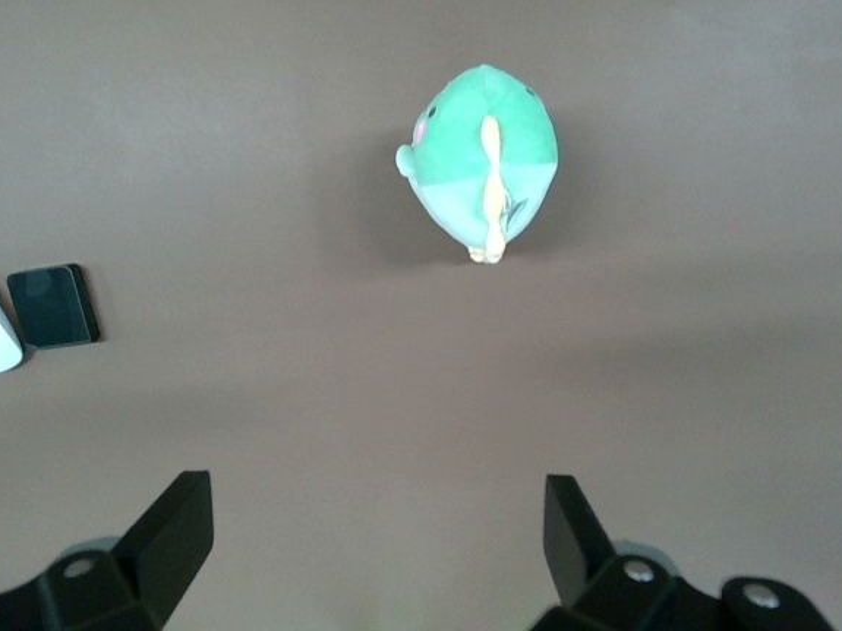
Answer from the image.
Planning a pinch grasp on the green dinosaur plush seen at x=481, y=158: how wide is it?
A) 111 mm
B) 62 mm
A) 111 mm
distance camera the green dinosaur plush seen at x=481, y=158
A) 723 mm
B) 374 mm
B) 374 mm
